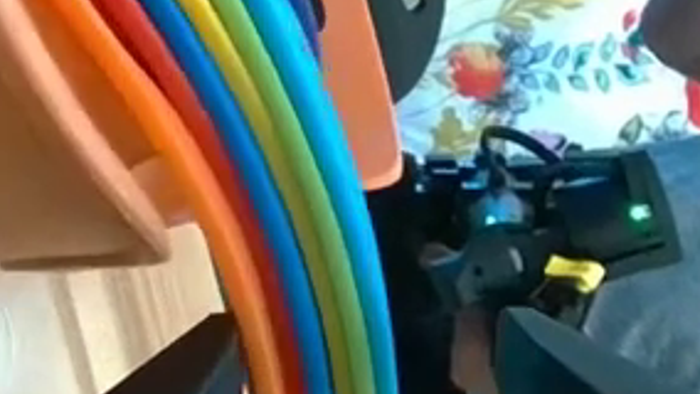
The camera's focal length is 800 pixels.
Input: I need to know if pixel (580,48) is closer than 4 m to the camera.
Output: Yes
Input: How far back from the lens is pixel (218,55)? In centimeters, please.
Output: ~8.3 cm
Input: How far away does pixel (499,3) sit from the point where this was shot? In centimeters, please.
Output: ~187.2 cm
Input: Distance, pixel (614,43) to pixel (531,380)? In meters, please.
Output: ~1.865 m
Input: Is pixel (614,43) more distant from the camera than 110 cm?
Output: Yes
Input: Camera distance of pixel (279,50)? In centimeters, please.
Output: ~8.6 cm
